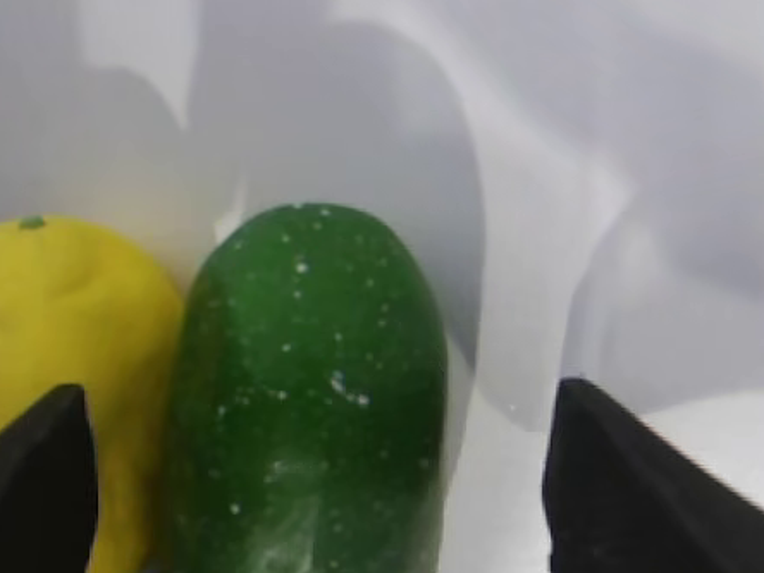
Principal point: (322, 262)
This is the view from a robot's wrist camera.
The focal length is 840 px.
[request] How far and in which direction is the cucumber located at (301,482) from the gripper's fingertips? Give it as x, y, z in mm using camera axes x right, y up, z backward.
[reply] -2, -4, 10
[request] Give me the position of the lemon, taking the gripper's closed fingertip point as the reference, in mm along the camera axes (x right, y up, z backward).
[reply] -43, 19, -9
